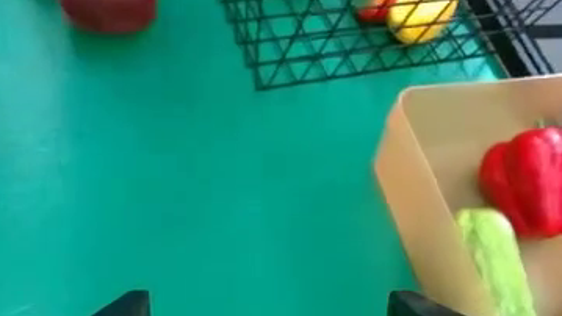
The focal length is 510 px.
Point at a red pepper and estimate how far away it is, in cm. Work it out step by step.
Location: (540, 166)
Endpoints: (539, 129), (539, 237)
Size in pixels = 237 - 129 = 108 px
True size ≈ 7.3 cm
Distance from the camera = focal length * true size / size in pixels = 510 * 7.3 / 108 = 34.5 cm
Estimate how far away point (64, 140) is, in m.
0.362
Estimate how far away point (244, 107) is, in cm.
39.8
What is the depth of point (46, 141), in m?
0.359
